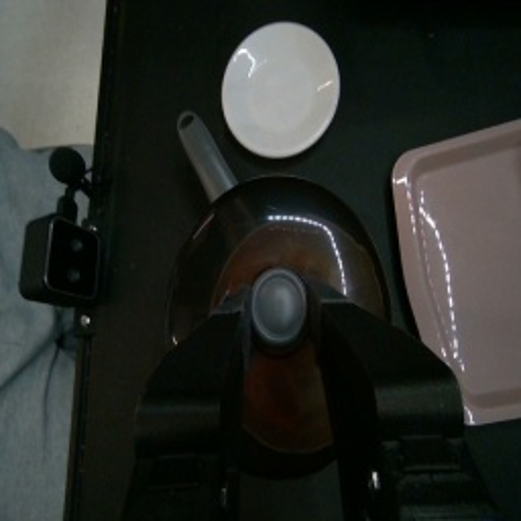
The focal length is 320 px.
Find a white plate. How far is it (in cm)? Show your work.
Location: (283, 88)
Edge pixels: (222, 90), (338, 90)
Size in the image = 338 − 222 = 116 px
Physical size ≈ 10.5 cm
Distance = focal length × physical size / size in the image = 320 × 10.5 / 116 = 29.0 cm
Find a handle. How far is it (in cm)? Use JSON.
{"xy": [204, 155], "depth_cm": 24.9}
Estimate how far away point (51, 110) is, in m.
1.218
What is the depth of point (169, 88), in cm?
31.5
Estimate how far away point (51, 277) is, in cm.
23.4
